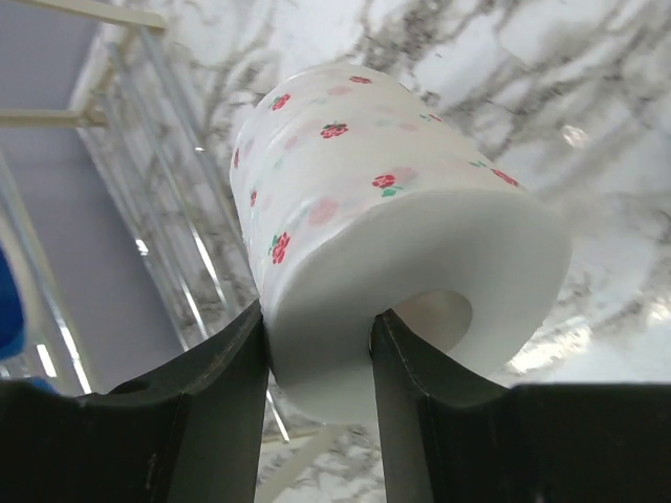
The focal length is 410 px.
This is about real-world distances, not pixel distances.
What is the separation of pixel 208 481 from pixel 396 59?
291mm

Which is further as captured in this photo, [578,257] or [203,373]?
[578,257]

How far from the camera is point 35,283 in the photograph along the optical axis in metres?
0.258

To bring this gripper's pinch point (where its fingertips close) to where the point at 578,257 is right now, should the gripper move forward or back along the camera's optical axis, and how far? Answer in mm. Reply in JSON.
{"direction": "forward", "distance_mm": 103}

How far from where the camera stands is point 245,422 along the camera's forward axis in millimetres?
97

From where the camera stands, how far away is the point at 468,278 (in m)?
0.127

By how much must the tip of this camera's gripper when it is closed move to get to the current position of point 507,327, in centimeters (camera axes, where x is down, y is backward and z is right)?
(0.7, -0.1, 6.9)

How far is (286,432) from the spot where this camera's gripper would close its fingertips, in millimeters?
342

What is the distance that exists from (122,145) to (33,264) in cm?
30.9

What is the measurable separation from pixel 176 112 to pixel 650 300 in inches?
17.78

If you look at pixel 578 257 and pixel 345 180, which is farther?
pixel 578 257

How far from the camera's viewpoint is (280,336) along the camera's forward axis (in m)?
0.120

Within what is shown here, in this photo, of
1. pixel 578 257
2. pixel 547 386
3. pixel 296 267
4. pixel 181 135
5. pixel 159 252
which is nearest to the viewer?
pixel 547 386

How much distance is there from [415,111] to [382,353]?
0.094 metres

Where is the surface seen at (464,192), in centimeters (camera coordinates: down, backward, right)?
(-1.7, -10.6, 3.3)

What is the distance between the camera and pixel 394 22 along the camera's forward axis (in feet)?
0.938

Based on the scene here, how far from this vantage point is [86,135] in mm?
546

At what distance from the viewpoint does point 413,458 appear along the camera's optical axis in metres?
0.064

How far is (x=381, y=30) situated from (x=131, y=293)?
1.468 feet

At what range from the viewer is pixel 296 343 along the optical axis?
12.3 centimetres

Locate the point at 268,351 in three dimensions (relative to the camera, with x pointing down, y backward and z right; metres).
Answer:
(0.028, -0.121, -0.020)

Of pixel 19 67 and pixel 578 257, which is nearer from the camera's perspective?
pixel 578 257

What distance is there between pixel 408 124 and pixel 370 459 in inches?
13.79

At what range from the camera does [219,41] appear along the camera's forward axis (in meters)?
0.385

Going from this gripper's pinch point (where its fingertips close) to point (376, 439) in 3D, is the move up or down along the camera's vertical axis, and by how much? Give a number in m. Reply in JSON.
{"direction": "down", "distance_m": 0.153}

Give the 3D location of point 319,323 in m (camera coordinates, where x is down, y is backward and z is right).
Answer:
(0.020, -0.121, -0.006)

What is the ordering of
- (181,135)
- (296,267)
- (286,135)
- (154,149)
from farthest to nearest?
(154,149) → (181,135) → (286,135) → (296,267)
